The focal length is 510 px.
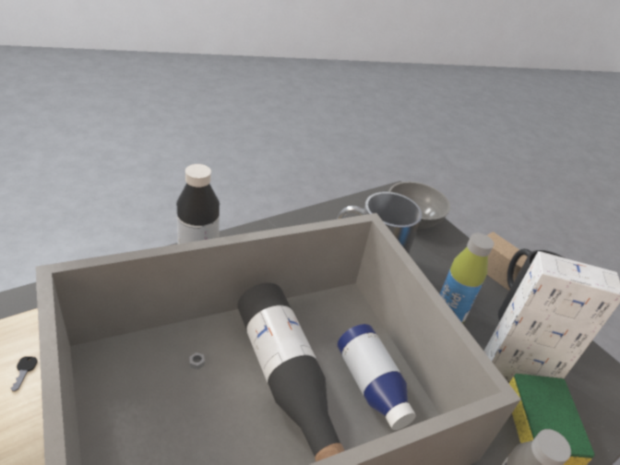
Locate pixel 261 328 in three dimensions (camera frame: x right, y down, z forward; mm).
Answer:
(-55, 111, 595)

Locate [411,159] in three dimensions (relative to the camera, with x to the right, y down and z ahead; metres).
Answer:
(0.513, -0.372, 2.573)

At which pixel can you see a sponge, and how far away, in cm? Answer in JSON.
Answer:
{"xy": [551, 413], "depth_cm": 57.7}

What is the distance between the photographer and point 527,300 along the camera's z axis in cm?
56.3

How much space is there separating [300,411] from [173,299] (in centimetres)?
20.8

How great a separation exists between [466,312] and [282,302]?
25.4 cm

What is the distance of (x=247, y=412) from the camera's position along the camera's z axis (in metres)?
0.568

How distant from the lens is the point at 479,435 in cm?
50.0

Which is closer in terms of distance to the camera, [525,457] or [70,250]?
[525,457]

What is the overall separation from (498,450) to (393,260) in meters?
0.250

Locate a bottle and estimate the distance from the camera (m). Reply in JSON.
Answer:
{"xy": [197, 207], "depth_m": 0.643}

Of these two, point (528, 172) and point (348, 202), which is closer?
point (348, 202)

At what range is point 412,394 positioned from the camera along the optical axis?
0.611 metres

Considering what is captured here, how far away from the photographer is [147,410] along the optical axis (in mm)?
558

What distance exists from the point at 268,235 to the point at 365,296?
0.608 feet

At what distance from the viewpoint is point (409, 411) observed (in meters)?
0.548

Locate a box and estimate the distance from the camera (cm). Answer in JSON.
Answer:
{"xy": [553, 317], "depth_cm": 56.9}

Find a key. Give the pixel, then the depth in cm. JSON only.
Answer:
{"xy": [23, 370], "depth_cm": 57.8}

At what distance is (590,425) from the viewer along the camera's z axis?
612 millimetres

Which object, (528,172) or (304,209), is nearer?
(304,209)

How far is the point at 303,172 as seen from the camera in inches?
92.01
